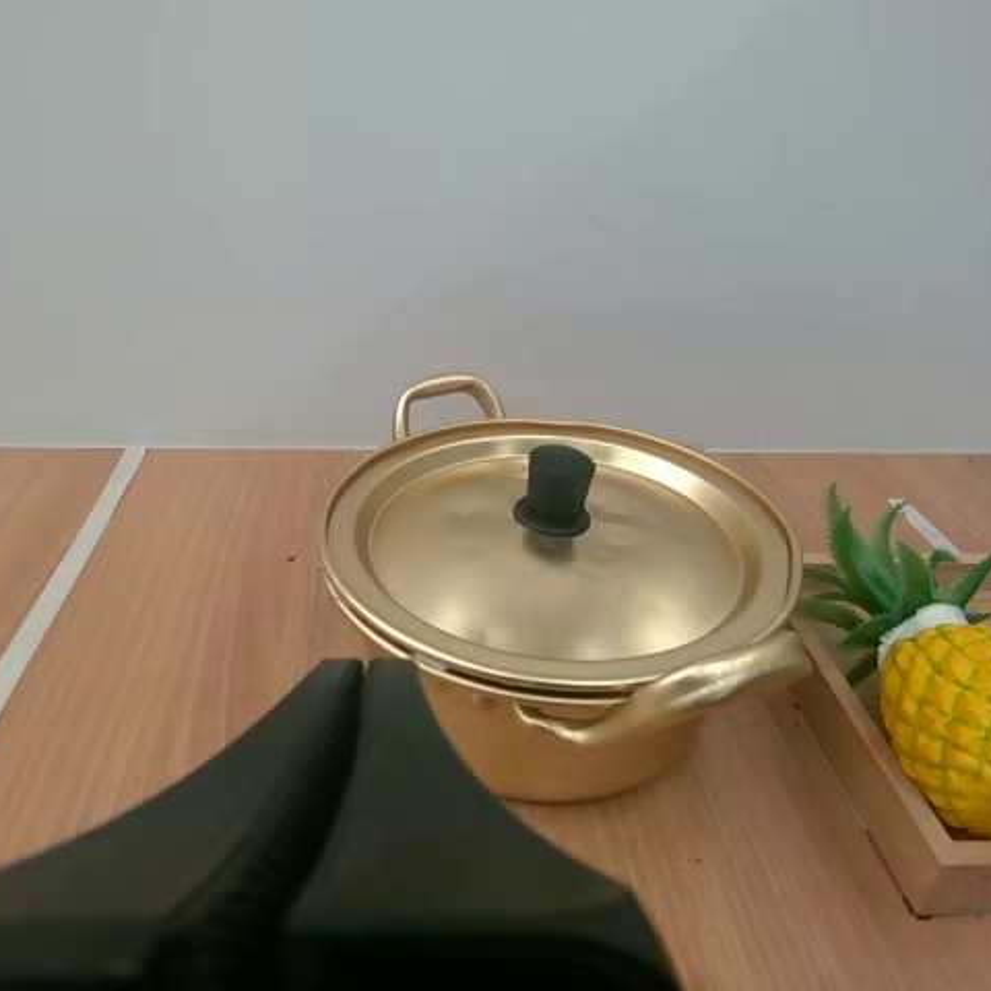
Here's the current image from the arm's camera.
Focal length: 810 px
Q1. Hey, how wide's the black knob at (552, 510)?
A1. Maybe 2.1 cm.

